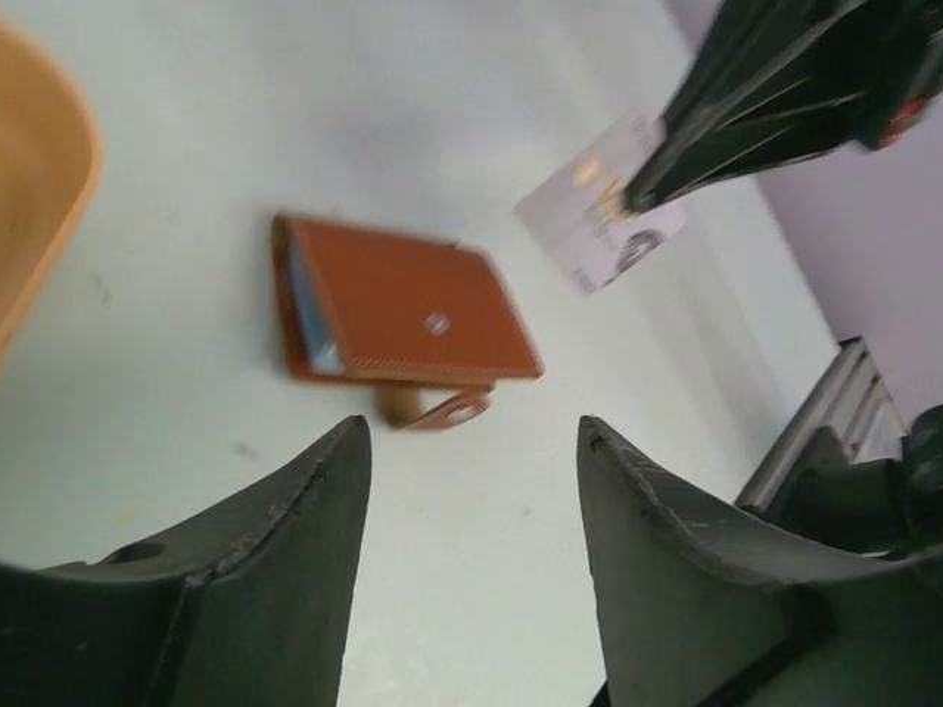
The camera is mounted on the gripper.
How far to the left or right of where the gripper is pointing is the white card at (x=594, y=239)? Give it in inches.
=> Roughly 2 in right for the white card at (x=594, y=239).
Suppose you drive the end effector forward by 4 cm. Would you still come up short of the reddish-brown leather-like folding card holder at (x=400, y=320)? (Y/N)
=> Y
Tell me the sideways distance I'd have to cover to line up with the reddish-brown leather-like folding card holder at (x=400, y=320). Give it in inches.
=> That's 1 in left.
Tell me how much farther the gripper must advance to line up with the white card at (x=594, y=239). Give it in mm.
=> Around 101 mm to go.
